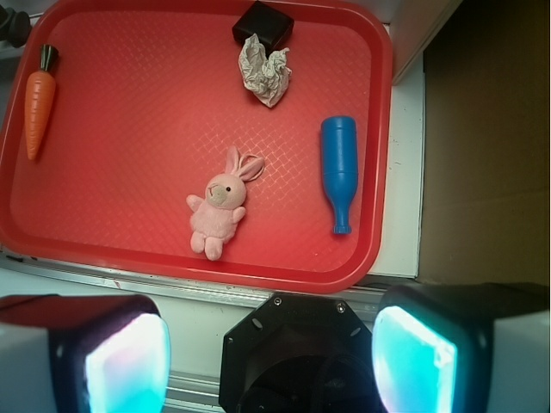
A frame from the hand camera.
Can you estimate how far the black block at (263, 24) is from the spot at pixel (397, 198)? Tell me briefly.
It comes to 22.1 cm.
